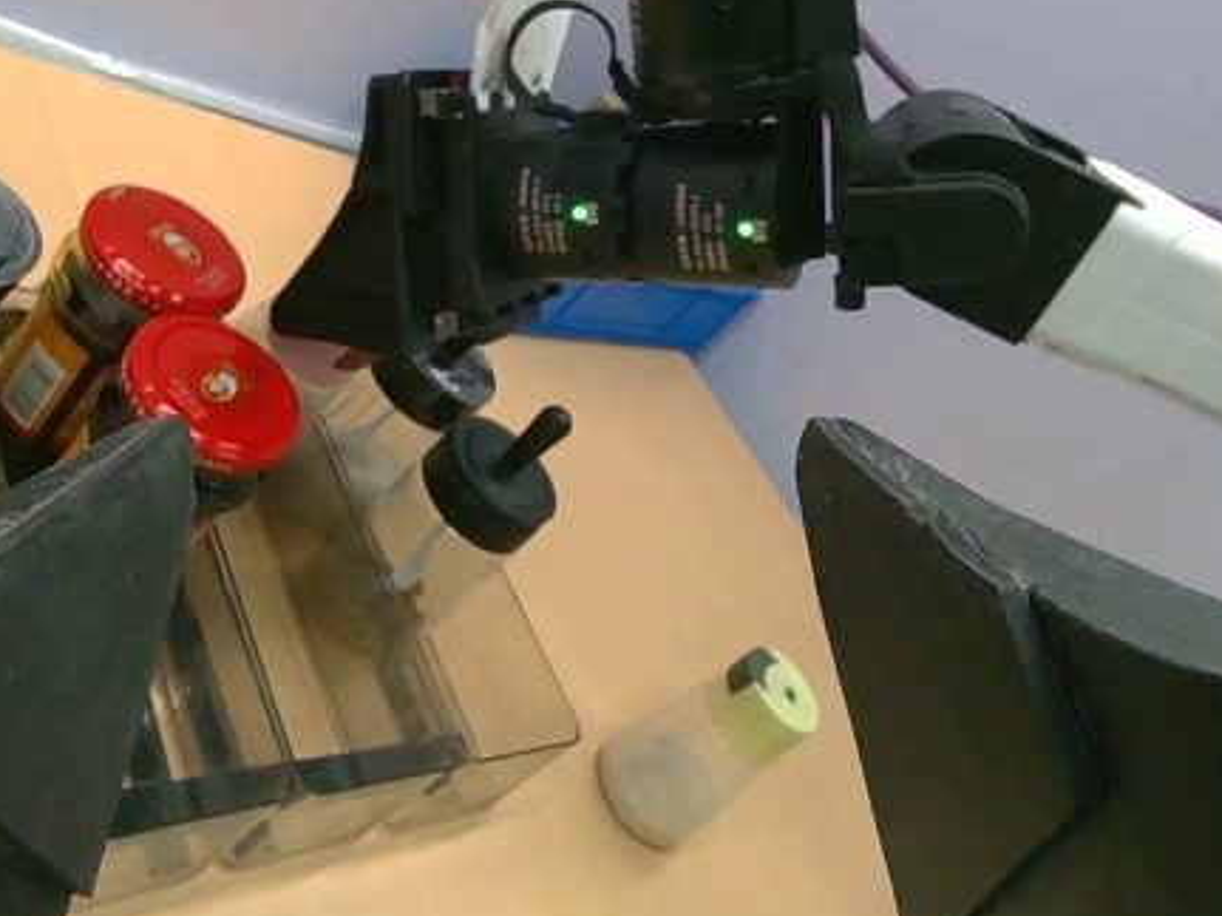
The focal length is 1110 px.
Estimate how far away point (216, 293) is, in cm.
41.1
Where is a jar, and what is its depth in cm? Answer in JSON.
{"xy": [143, 256], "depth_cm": 39.9}
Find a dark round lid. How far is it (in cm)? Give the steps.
Pixel: (489, 486)
Endpoints: (493, 423), (511, 552)
Apparent size = √((511 − 493)² + (552 − 423)²) = 130 px
Physical size ≈ 6.0 cm
Distance from the camera = focal length × physical size / apparent size = 1110 × 6.0 / 130 = 51.2 cm
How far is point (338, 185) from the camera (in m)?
0.831
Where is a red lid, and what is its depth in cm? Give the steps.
Pixel: (194, 370)
Endpoints: (136, 333), (290, 450)
Apparent size = √((290 − 136)² + (450 − 333)²) = 193 px
Physical size ≈ 6.4 cm
Distance from the camera = focal length × physical size / apparent size = 1110 × 6.4 / 193 = 36.8 cm
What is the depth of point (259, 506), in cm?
54.8
